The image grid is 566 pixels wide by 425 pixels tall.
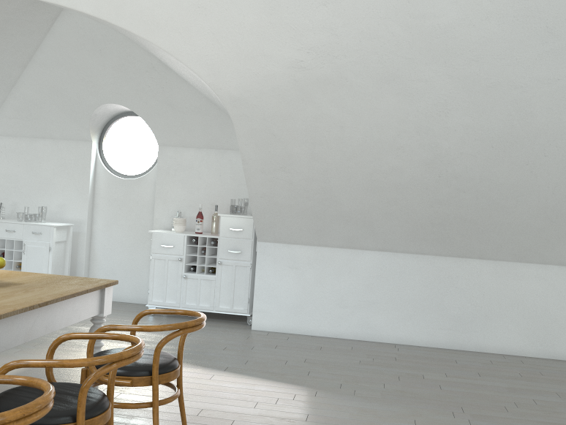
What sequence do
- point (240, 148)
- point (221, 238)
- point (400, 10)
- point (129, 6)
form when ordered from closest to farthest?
point (400, 10), point (129, 6), point (240, 148), point (221, 238)

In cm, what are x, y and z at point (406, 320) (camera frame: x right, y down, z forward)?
(123, 108, 642)

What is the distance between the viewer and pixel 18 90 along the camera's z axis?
721cm

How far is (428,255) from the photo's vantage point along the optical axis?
6387 millimetres

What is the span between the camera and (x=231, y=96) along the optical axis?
498 centimetres

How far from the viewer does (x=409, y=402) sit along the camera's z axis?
4525 millimetres

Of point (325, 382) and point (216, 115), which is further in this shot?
point (216, 115)

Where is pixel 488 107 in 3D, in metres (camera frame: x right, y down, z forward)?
(1.49, -0.76, 4.69)

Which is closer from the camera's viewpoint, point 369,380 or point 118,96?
point 369,380

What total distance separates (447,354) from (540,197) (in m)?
1.73

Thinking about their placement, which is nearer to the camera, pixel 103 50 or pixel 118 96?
pixel 103 50

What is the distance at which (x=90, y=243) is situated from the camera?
25.6ft

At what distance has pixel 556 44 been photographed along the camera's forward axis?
4.17 m

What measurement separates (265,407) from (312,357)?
1.49m

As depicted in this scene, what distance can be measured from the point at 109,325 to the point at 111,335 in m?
0.26

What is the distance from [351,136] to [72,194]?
13.0 feet

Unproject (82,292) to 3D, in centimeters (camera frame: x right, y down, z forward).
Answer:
(-107, 43, 349)

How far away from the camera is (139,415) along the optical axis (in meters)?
3.92

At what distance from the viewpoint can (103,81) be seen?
6.93 meters

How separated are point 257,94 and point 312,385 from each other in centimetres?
222

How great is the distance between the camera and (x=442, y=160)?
17.2ft

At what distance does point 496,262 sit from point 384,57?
2.78 m

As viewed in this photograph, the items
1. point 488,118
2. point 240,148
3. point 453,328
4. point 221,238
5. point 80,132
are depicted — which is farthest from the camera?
point 80,132
